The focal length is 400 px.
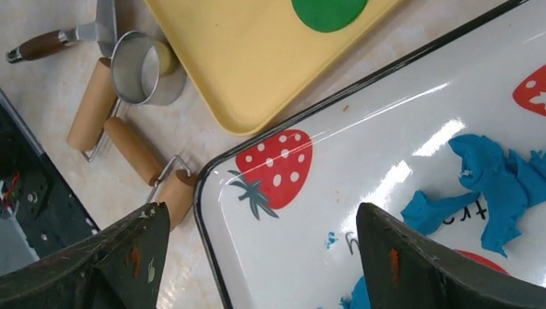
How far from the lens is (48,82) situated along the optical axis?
1.684 ft

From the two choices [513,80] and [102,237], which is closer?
[102,237]

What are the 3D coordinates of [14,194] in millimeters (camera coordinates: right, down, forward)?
(-361, 57, 555)

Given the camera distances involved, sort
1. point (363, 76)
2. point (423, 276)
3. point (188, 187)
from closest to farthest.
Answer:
point (423, 276)
point (363, 76)
point (188, 187)

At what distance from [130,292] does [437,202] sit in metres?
0.20

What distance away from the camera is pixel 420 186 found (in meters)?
0.27

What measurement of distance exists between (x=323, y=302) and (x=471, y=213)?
12.9 cm

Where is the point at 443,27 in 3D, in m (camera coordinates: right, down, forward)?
(0.109, -0.082, 0.258)

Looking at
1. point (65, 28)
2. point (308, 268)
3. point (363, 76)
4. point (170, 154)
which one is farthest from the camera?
point (65, 28)

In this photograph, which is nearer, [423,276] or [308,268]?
[423,276]

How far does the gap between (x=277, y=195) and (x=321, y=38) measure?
128 mm

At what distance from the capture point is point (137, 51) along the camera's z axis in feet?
1.31

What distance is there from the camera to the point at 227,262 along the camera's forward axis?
357mm

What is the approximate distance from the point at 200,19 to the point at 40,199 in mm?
334

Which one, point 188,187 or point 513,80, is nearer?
point 513,80

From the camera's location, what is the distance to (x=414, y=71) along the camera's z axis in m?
0.26

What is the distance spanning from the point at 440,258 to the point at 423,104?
19.2cm

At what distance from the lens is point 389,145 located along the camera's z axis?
0.916ft

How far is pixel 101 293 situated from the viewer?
92 mm

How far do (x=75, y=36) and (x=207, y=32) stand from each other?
199 millimetres

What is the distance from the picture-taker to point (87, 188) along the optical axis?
477mm

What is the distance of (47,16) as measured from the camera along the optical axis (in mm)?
510

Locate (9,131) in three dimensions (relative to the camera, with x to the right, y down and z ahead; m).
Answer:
(-0.367, -0.032, 0.554)
